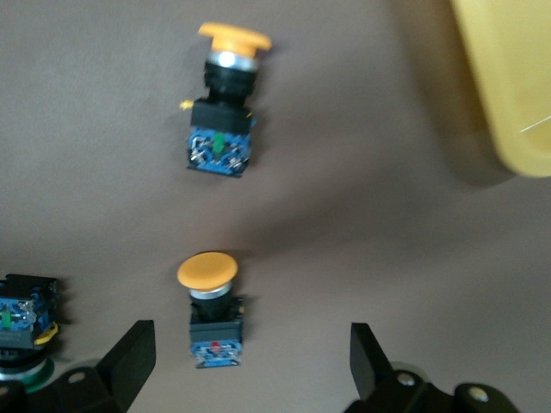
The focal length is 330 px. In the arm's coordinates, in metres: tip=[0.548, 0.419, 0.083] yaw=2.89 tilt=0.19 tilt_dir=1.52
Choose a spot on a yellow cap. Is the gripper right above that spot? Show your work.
Yellow cap: at (234, 39)
Spot straight below the gripper: (257, 256)
Gap right in the picture ≈ -0.007 m
Gap up in the picture ≈ 0.139 m
Picture right, in the arm's axes = (cos(yaw), sin(yaw)) = (cos(2.89), sin(2.89)) = (-0.969, 0.249)
Picture up, in the arm's axes = (-sin(yaw), cos(yaw)) = (-0.249, -0.969)
Move = gap right × picture right + gap up × picture up = -0.007 × (-0.969, 0.249) + 0.139 × (-0.249, -0.969) = (-0.028, -0.136) m
New position = tip + move = (0.548, 0.419) + (-0.028, -0.136) = (0.520, 0.283) m
Distance to move = √((-0.028)² + (-0.136)²) = 0.139 m
Lined up (within 0.02 m)? 0.139 ≥ 0.02, so no
